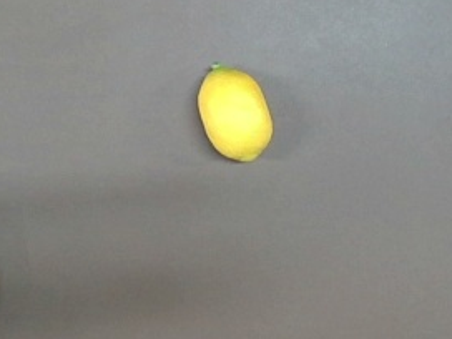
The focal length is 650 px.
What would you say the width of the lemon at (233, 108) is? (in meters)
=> Approximately 0.057 meters
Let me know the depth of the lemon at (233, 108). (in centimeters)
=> Approximately 55.5 centimeters
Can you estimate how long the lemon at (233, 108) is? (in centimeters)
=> Approximately 8.8 centimeters
